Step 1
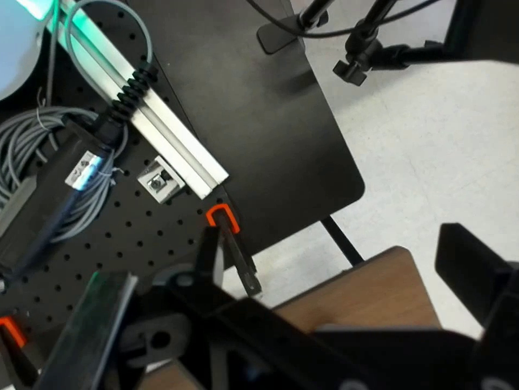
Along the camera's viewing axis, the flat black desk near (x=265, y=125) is 18in out.
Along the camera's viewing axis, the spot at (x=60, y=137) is 17in out.
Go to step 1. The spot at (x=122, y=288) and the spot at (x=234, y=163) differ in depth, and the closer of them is the spot at (x=122, y=288).
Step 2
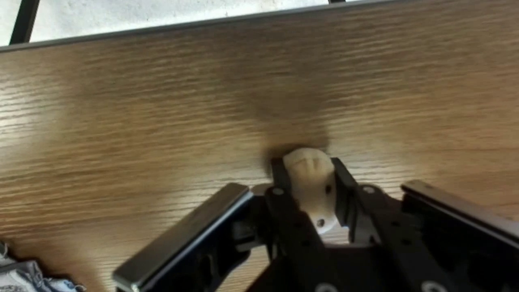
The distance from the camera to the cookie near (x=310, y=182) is 5in.
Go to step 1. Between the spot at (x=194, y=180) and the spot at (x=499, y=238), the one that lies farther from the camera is the spot at (x=499, y=238).
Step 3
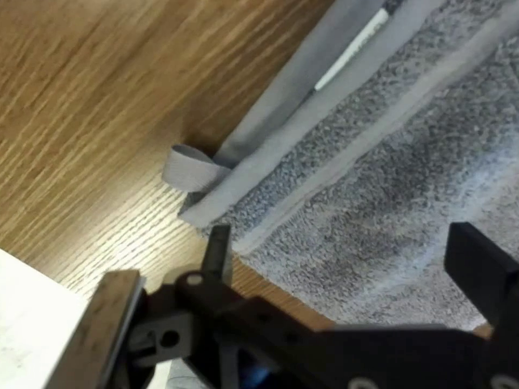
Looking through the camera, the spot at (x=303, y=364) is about 3in away.
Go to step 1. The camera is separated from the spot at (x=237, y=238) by 18in.
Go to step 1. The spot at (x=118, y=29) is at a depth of 17in.
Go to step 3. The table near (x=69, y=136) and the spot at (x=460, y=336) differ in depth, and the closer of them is the spot at (x=460, y=336).
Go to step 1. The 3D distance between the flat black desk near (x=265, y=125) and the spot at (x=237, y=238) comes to 5in.
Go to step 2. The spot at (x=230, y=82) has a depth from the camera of 6in.
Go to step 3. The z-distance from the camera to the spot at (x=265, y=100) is 7in.
